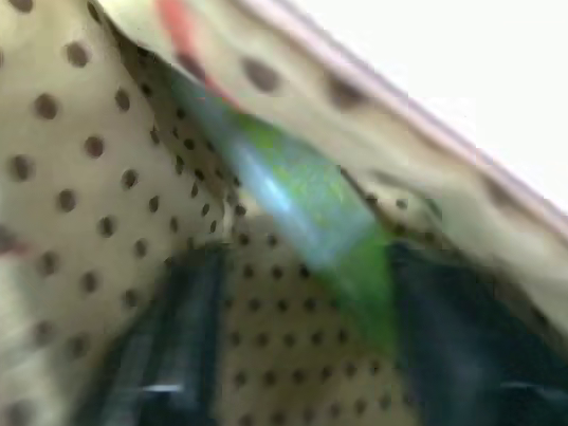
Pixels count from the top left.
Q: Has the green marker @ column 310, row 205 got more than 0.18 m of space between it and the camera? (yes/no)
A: No
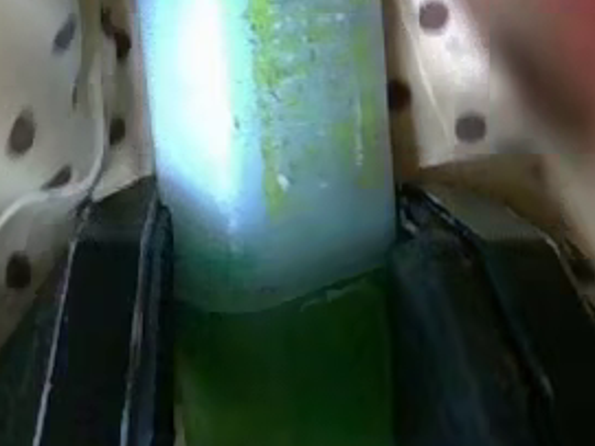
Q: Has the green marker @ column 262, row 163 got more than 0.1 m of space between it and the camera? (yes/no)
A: No
